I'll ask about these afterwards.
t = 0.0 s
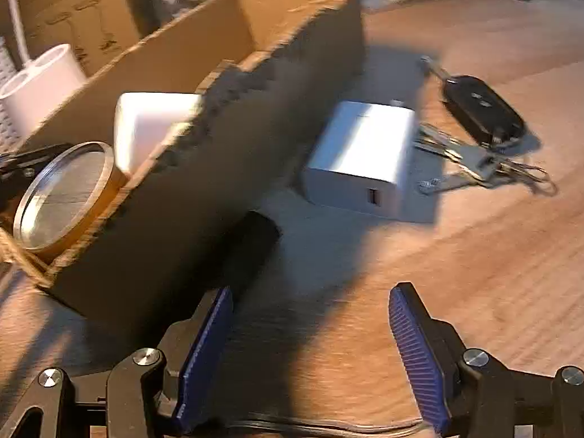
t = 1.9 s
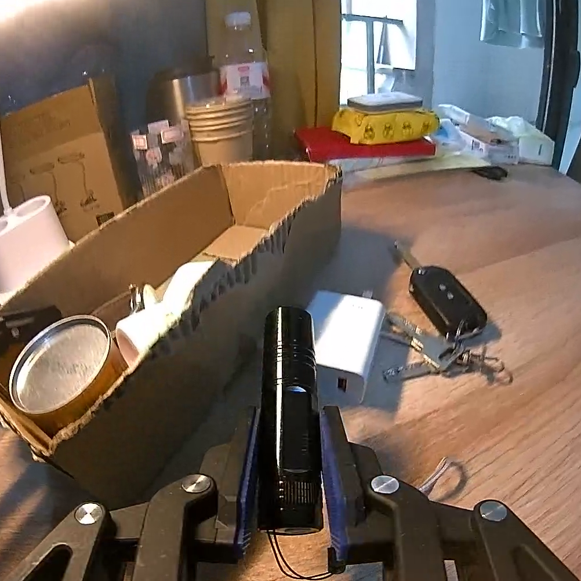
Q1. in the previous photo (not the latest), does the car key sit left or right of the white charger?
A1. Right

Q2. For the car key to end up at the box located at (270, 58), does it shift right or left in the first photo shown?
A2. Left

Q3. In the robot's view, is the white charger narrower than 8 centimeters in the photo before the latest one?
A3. Yep

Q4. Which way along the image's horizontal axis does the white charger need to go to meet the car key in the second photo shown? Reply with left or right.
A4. Right

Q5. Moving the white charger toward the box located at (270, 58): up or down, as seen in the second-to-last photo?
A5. Up

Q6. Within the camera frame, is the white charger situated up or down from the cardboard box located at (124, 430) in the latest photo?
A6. Up

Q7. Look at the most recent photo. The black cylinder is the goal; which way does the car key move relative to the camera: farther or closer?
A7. Closer

